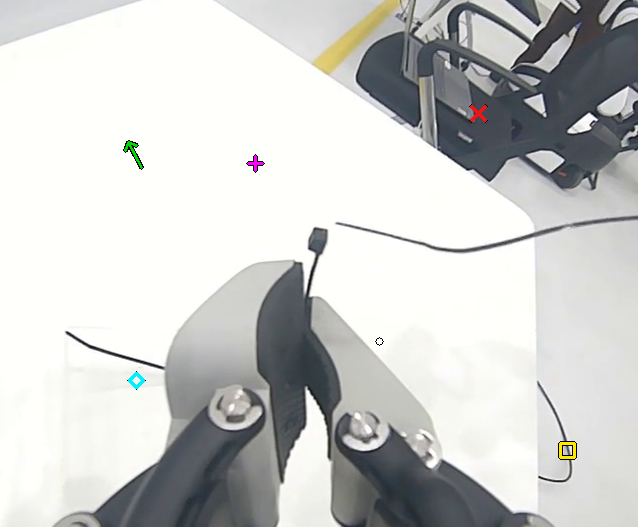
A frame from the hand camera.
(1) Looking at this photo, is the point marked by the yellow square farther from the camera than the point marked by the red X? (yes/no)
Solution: Yes
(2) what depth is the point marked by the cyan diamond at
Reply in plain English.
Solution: The camera is 11.1 inches from the point marked by the cyan diamond.
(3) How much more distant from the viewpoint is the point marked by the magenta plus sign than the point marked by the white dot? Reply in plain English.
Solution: 3.0 inches more distance.
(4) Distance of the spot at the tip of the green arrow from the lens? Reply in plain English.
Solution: The depth is 16.3 inches.
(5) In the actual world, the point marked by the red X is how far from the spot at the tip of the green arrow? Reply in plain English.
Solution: approx 42.6 inches
